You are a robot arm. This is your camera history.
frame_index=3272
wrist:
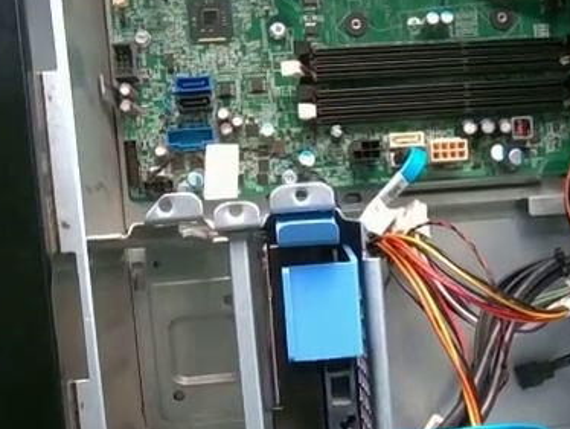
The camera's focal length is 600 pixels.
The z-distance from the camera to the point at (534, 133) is 0.308 m.
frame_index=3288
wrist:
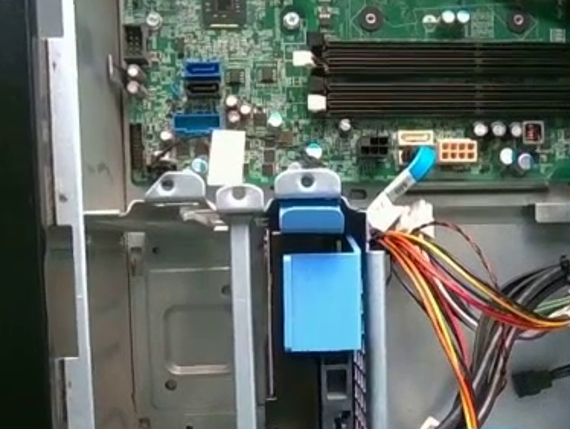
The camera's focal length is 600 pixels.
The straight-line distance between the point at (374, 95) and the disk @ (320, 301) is 0.164 m.
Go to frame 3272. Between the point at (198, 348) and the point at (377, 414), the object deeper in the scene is the point at (198, 348).
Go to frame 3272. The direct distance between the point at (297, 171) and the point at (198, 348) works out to 0.105 m.
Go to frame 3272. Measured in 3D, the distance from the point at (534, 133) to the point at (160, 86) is 0.189 m.
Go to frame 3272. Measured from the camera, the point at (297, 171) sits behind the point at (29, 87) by 0.155 m.
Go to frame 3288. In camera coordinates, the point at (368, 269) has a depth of 0.167 m.
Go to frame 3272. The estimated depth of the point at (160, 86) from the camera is 0.304 m.
